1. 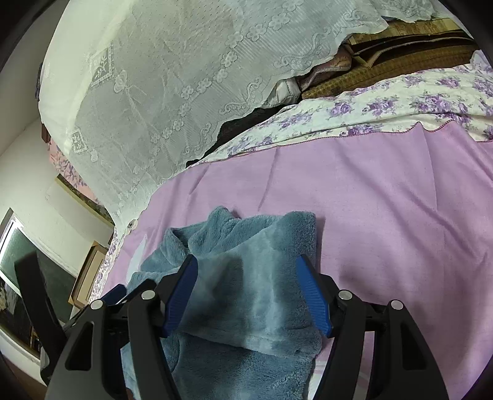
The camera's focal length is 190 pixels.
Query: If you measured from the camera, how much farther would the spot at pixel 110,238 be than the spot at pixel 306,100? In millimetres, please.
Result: 1059 millimeters
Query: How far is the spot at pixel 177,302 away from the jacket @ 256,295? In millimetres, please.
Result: 114 millimeters
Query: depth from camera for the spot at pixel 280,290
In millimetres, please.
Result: 145 millimeters
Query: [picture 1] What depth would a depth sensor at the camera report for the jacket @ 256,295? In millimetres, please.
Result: 173 millimeters
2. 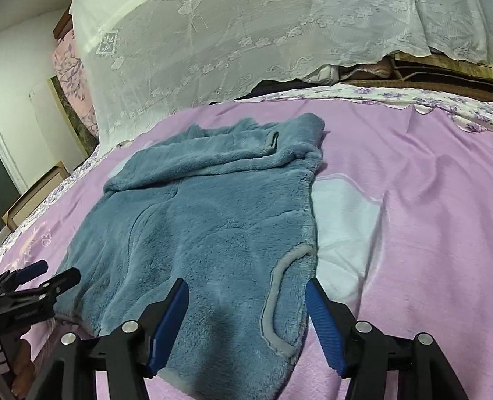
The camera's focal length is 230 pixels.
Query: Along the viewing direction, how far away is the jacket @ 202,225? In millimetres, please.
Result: 202 millimeters
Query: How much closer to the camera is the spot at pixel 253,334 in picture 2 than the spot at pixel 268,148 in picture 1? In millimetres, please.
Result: 221 millimeters
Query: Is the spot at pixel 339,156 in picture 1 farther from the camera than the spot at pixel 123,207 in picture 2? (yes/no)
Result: no
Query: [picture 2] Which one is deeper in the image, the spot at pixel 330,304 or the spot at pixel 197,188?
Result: the spot at pixel 197,188
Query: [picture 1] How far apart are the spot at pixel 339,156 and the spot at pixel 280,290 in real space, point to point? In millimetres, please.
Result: 180 millimeters
